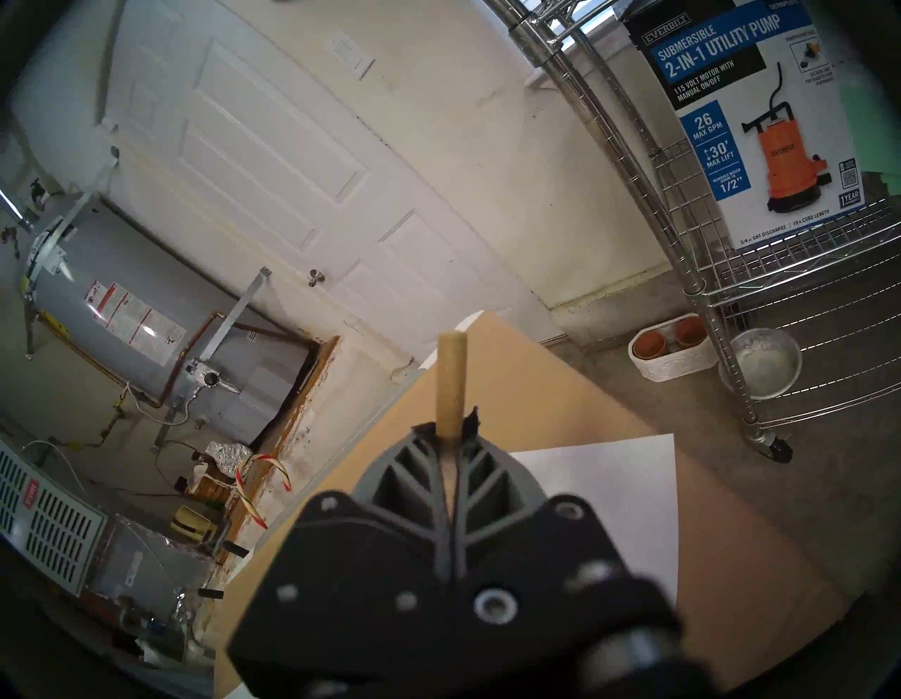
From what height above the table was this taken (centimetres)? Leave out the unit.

20.8

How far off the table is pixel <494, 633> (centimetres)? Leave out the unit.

15.6

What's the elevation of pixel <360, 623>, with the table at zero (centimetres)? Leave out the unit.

16.9

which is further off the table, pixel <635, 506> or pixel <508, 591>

pixel <508, 591>

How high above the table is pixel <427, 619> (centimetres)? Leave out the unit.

16.2

